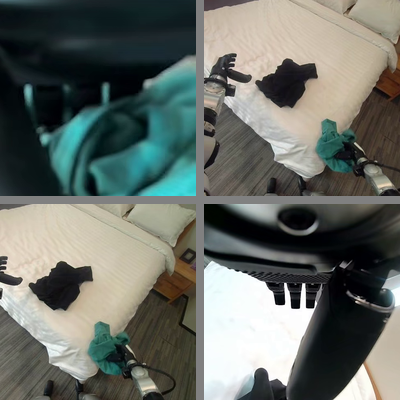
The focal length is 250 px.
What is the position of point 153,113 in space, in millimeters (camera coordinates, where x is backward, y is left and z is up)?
(-115, -25, -7)

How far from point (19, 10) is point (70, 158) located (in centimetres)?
6.5

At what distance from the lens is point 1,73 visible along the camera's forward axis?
0.06 meters

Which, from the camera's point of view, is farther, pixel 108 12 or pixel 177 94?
pixel 177 94

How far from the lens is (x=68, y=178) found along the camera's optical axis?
0.324 feet

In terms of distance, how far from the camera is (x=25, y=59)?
0.07m

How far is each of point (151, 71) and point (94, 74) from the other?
0.057ft

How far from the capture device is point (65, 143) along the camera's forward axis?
0.11 metres

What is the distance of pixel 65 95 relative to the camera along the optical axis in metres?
0.11

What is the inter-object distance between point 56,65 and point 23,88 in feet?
0.05

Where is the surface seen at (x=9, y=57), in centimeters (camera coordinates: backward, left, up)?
(-6.4, 2.2, 1.0)

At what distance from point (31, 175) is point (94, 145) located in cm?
4.3

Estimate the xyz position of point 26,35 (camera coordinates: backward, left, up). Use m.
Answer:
(-0.060, 0.017, 0.014)

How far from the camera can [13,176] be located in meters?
0.06

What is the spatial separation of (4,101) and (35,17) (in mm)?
22

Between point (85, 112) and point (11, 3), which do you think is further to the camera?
point (85, 112)

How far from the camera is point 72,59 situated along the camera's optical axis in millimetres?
67

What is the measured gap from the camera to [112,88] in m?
0.12

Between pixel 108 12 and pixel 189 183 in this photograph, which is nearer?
pixel 108 12

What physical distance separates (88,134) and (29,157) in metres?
0.04

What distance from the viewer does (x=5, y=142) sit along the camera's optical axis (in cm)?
6.2
